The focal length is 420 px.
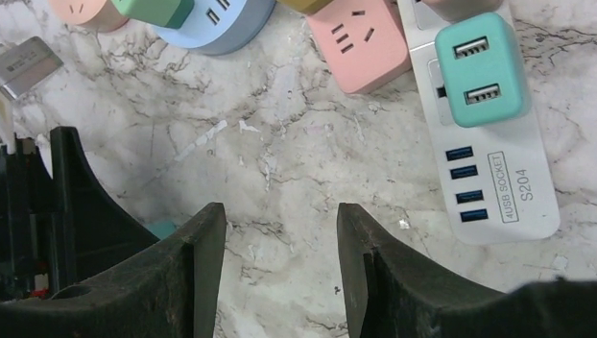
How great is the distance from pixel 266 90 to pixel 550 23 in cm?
17.3

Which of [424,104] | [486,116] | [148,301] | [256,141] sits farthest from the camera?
[256,141]

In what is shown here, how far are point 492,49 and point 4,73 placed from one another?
0.263 m

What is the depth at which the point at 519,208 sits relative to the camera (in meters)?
0.192

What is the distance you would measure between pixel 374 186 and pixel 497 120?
0.370 feet

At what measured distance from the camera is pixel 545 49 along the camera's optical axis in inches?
8.10

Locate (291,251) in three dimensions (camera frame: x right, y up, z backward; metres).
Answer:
(-0.005, -0.057, -0.294)

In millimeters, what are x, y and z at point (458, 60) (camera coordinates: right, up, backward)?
(60, 41, -155)

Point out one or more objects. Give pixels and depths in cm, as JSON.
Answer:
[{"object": "blue round socket", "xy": [208, 9], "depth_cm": 27.3}, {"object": "white USB power strip", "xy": [492, 157], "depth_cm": 19.5}, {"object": "pink strip", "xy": [352, 9], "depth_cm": 22.5}, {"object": "teal adapter", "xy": [479, 68], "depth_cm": 15.2}]

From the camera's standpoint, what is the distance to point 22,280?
231 millimetres

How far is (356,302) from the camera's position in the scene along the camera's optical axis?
0.354ft

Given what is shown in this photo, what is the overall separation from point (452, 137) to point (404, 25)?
0.062m

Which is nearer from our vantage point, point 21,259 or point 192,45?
point 21,259

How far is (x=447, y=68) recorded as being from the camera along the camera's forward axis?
0.158 metres

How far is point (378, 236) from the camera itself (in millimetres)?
107

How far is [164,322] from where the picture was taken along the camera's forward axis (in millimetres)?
79

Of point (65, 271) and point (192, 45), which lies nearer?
point (65, 271)

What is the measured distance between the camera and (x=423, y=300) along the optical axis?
6.5 centimetres
